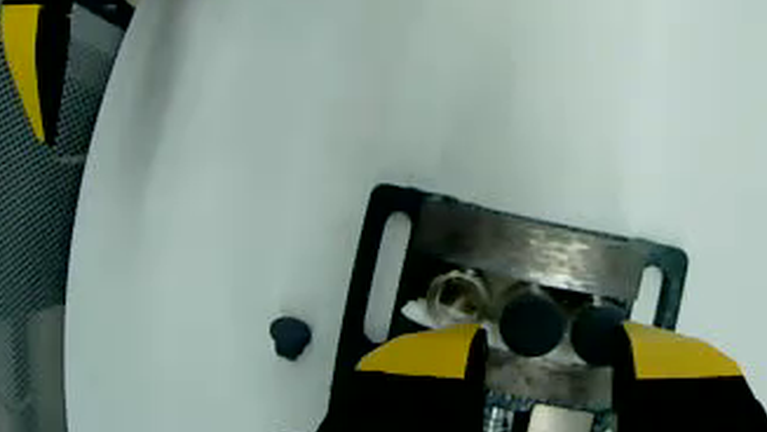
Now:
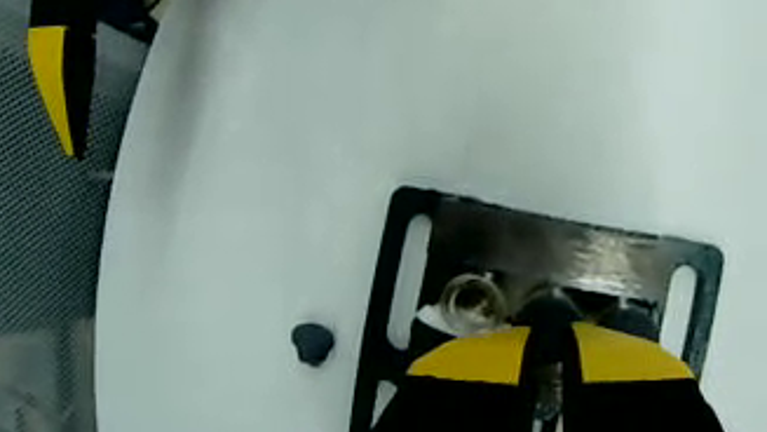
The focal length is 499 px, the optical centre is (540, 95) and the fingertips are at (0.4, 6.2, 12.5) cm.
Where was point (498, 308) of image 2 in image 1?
[482, 305]
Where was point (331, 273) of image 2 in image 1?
[308, 268]
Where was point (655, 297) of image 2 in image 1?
[626, 295]
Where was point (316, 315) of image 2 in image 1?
[293, 309]
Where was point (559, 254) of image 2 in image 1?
[537, 254]
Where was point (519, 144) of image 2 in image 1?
[499, 143]
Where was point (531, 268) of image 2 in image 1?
[510, 267]
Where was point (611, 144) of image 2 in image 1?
[586, 147]
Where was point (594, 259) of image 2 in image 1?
[571, 259]
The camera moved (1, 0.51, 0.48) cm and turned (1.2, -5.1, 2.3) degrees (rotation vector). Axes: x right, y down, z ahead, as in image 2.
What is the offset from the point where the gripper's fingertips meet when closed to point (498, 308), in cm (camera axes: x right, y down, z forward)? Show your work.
Match in image 1: (482, 305)
Lens distortion: small
Without the rotation = (482, 305) rotated by (-1.2, 5.1, -2.3) degrees = (535, 317)
Parallax in x = 535 - 498 = 37 px
Pixels from centre = 535 - 540 = -5 px
Depth = (focal length * move right - pixels from centre * move ahead) / parallax = (499 * 1 - (-5) * 0.48) / 37 = (499 - (-2.4)) / 37 = 501.4 / 37 = 13.6 cm
Right of the camera ~ -1.2 cm
Down from the camera ~ 6.2 cm
Offset = (right, down, depth) - fingertips = (-1.2, 6.2, 13.6) - (0.4, 6.2, 12.5) = (-1.6, 0.0, 1.1) cm
Is that point where the fingertips would close? maybe
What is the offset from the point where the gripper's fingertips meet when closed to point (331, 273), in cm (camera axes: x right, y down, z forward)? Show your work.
Match in image 1: (308, 268)
Lens distortion: too large to triangulate
Estimated depth ~ 19.2 cm
Right of the camera ~ -9.0 cm
Down from the camera ~ 7.7 cm
Offset = (right, down, depth) - fingertips = (-9.0, 7.7, 19.2) - (0.4, 6.2, 12.5) = (-9.4, 1.5, 6.7) cm
Is that point where the fingertips would close? no
